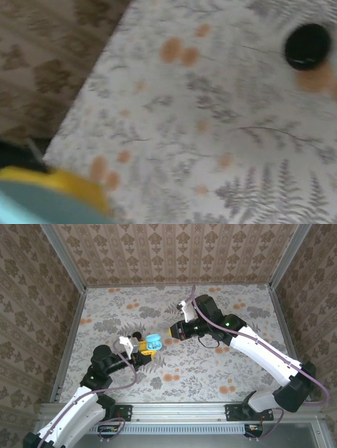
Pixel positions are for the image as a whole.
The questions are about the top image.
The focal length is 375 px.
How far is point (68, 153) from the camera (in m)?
0.61
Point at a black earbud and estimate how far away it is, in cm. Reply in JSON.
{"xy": [308, 46], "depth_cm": 37.4}
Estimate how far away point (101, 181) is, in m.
0.55
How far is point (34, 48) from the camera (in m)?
0.63
